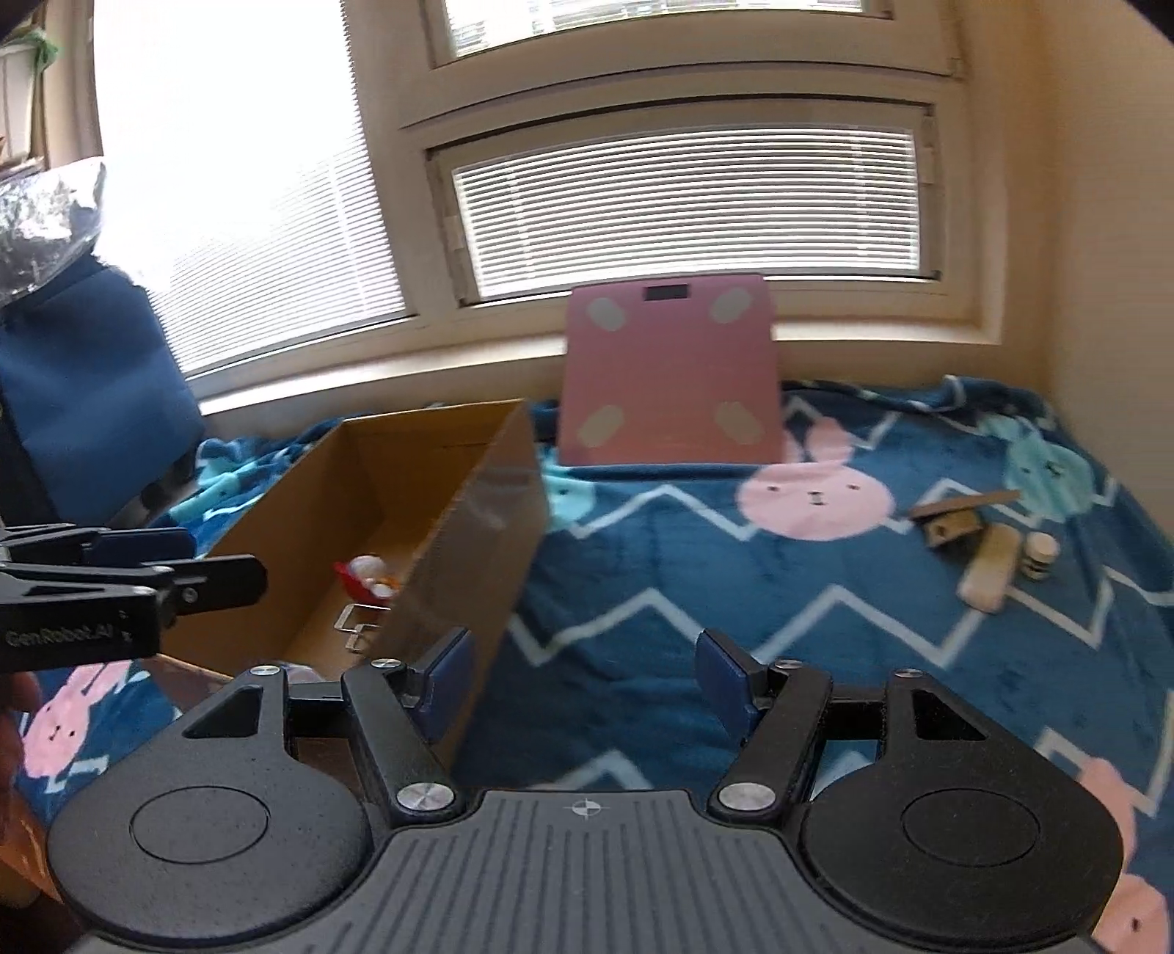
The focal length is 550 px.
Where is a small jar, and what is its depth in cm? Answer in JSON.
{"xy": [1040, 555], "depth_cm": 33.9}
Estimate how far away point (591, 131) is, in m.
0.599
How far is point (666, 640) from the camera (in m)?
0.396
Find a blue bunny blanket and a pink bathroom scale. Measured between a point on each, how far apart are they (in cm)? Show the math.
Blue bunny blanket: at (734, 587), depth ~ 42.8 cm
Pink bathroom scale: at (668, 374), depth ~ 62.5 cm
Difference across the image ~ 22.1 cm
Depth difference = 62.5 - 42.8 = 19.7 cm
Distance = sqrt(difference across the image**2 + depth difference**2) = sqrt(22.1**2 + 19.7**2) = 29.6 cm
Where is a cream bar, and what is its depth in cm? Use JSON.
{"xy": [990, 573], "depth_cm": 35.8}
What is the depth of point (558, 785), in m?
0.309
